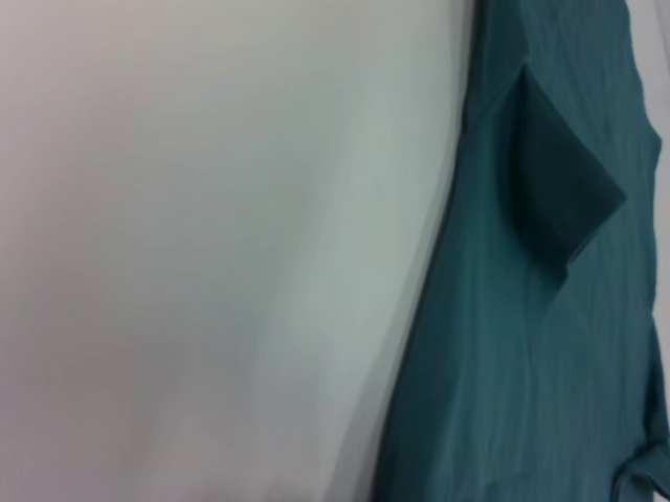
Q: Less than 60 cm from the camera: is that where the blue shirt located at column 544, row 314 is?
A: Yep.
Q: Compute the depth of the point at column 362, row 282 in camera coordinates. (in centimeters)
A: Roughly 21.9 cm.
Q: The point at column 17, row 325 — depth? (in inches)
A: Roughly 4.6 in.
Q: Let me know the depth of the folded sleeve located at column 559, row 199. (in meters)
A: Roughly 0.306 m.
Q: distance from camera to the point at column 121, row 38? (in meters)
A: Roughly 0.142 m.
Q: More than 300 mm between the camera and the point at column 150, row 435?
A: Nope.
